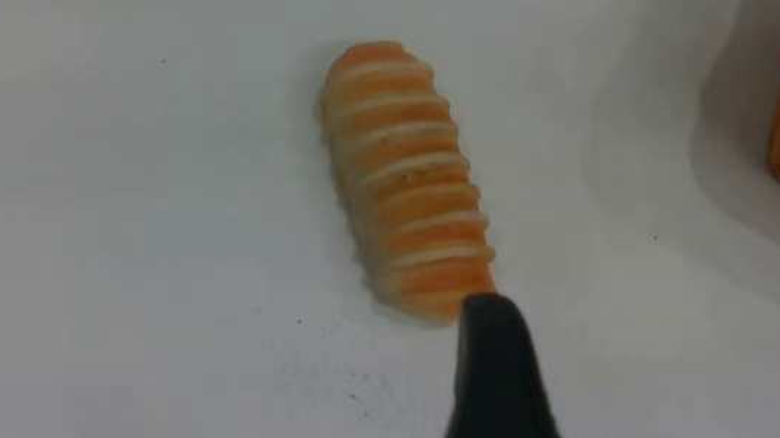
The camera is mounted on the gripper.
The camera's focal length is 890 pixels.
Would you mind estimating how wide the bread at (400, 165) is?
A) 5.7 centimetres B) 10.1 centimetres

A) 5.7 centimetres

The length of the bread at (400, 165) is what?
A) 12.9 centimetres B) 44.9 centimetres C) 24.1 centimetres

A) 12.9 centimetres

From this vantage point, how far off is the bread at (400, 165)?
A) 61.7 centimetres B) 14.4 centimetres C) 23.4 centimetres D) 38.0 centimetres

D) 38.0 centimetres

